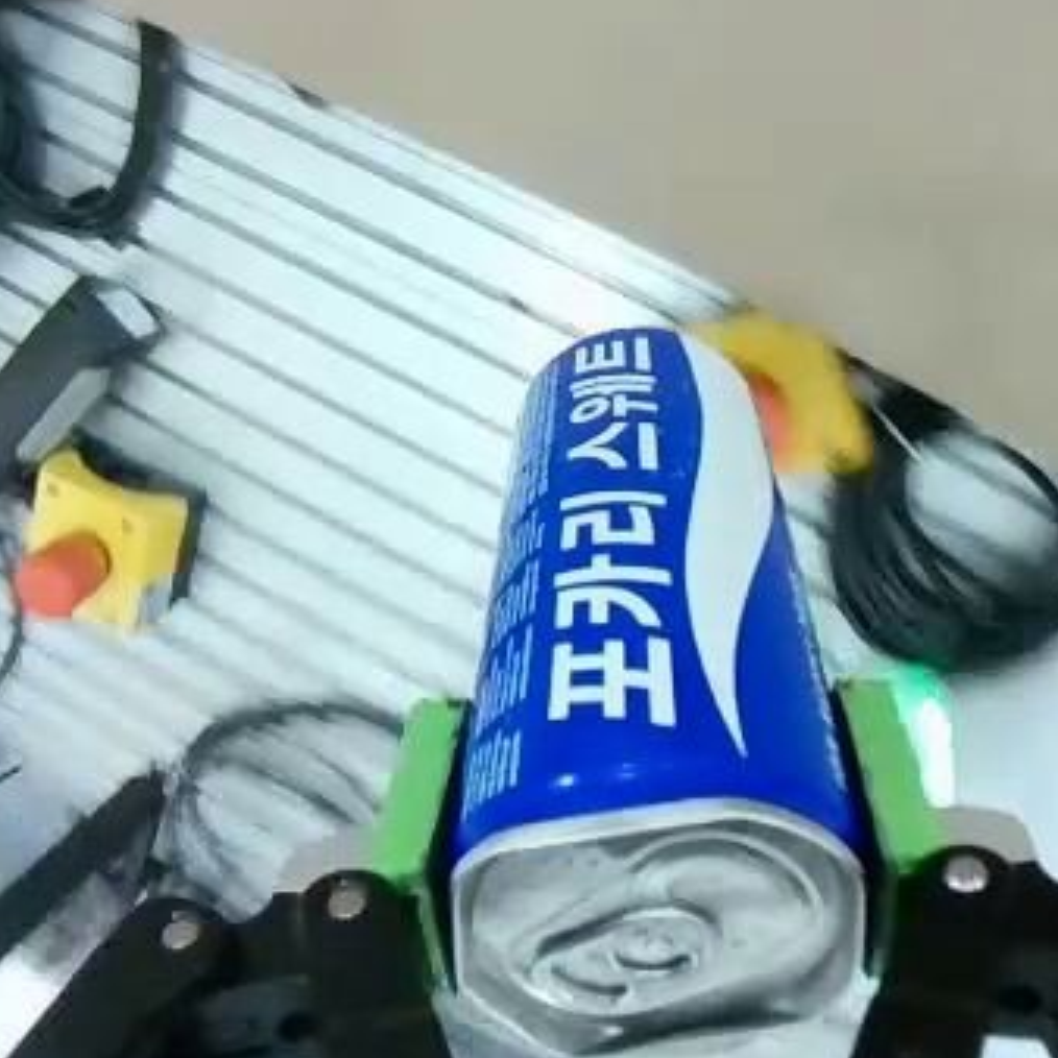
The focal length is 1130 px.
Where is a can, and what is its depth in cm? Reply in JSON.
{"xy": [658, 874], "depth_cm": 10.2}
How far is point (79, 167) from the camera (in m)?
0.562
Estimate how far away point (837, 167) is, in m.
0.374
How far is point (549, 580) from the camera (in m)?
0.136
